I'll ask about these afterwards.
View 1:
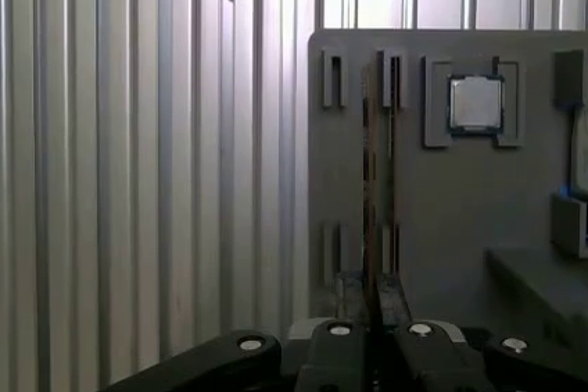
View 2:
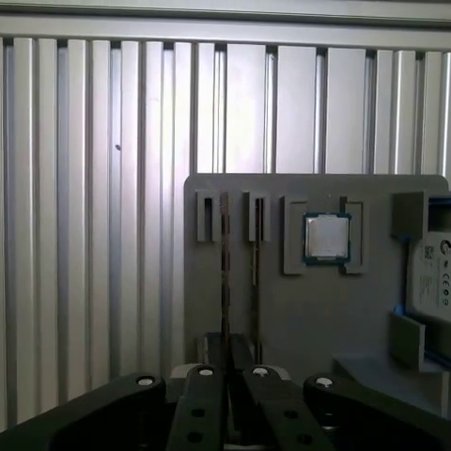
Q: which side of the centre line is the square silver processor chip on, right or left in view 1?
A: right
